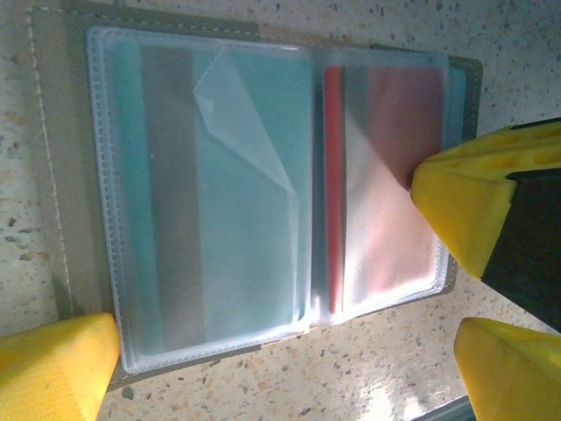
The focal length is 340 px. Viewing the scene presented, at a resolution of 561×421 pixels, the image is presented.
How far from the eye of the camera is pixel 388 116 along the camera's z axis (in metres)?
0.12

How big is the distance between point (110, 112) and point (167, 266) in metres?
0.04

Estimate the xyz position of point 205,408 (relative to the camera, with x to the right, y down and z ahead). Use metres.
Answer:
(-0.027, 0.071, 0.122)

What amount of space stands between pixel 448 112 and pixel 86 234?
13.2 centimetres

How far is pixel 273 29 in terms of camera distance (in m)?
0.10

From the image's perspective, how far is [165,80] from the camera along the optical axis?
0.288 ft

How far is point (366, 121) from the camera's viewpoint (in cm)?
11.3

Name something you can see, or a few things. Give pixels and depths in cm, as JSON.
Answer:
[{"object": "teal credit card", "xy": [237, 228], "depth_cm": 10.3}, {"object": "grey card holder", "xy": [61, 175], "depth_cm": 8.7}]

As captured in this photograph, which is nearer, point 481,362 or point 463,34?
point 481,362

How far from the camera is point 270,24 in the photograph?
0.10m

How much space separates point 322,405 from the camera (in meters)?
0.15

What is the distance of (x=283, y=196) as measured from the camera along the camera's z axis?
0.349ft

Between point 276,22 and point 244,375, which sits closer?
point 276,22

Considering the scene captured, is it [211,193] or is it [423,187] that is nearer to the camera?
[211,193]

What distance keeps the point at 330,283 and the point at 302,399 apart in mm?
57

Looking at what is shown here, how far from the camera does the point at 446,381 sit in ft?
0.60

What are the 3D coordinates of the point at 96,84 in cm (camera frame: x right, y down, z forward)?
(-4.5, -3.1, 8.4)

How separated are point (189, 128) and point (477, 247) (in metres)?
0.09
